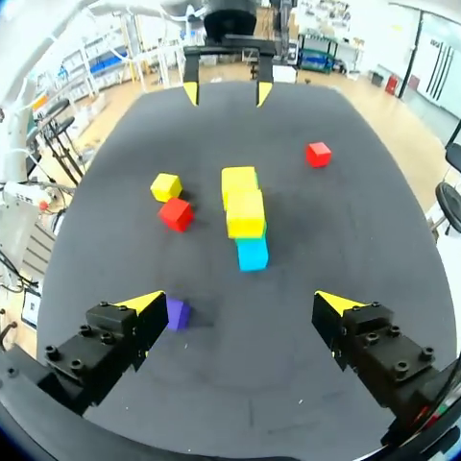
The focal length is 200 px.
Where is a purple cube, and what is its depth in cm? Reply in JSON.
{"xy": [178, 309], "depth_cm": 17.5}
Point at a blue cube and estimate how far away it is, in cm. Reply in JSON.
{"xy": [253, 250], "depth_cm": 21.0}
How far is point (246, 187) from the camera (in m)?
0.177
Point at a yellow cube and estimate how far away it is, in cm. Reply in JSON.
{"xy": [165, 187], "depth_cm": 25.8}
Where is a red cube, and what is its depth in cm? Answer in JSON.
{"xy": [176, 213], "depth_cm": 23.5}
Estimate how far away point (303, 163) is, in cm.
32.5
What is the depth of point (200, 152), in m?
0.340
